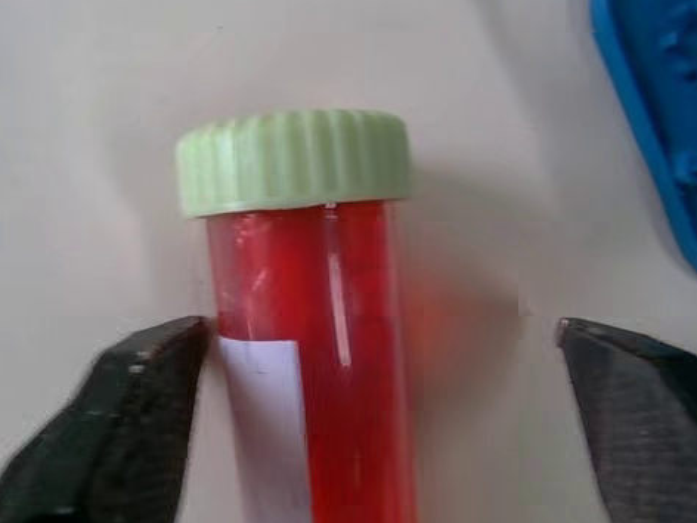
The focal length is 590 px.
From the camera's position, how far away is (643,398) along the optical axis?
0.075m

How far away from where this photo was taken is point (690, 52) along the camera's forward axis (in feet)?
0.370

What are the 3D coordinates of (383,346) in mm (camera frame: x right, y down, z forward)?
(5, 13, 88)

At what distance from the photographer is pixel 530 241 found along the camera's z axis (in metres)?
0.114

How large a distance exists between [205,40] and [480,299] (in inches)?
2.68

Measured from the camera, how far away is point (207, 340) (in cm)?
10.3

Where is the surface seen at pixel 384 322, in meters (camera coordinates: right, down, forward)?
(0.005, 0.009, 0.088)

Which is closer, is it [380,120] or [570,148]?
[380,120]

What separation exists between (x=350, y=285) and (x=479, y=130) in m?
0.047

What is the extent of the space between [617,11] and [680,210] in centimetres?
3.8

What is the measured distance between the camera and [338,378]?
0.276ft

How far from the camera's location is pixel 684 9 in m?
0.112

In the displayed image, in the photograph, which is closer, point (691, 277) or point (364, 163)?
point (364, 163)

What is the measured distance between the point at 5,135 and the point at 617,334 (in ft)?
0.345

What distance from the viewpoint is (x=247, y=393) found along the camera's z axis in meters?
0.087

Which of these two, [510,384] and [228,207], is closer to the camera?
[228,207]

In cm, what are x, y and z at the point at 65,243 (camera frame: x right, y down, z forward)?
(-4.9, -0.3, 10.0)

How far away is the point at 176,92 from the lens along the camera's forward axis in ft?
0.340

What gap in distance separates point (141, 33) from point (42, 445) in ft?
0.236

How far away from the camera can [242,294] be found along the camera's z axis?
0.280 ft

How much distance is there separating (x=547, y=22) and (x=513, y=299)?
0.174ft
